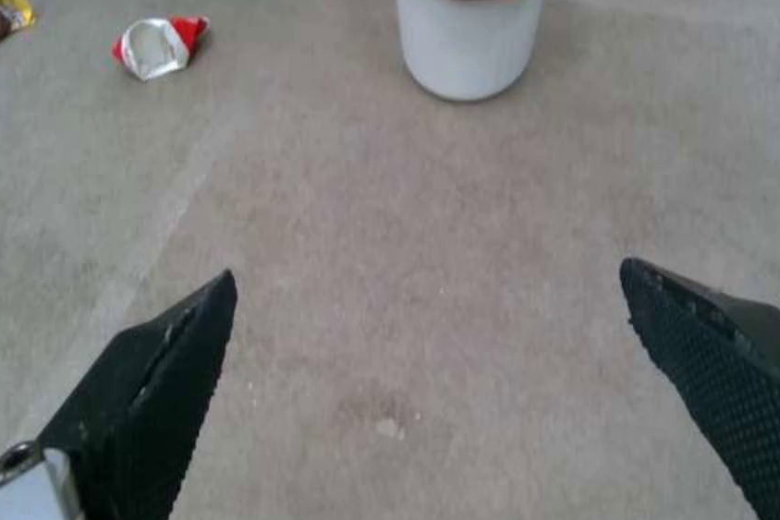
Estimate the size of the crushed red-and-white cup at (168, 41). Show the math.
Real size: about 16.1 cm
Edge pixels: (117, 59), (207, 28)
Size in pixels = sqrt((207 - 117)^2 + (59 - 28)^2) = 95 px
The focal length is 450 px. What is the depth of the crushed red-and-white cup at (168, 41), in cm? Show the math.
Depth = focal length * real size / size in pixels = 450 * 16.1 / 95 = 76.3 cm
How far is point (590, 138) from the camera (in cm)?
63.7
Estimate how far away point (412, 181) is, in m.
0.633
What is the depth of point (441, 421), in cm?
47.2
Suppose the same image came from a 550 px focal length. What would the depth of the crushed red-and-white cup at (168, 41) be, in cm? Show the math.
Depth = focal length * real size / size in pixels = 550 * 16.1 / 95 = 93.2 cm
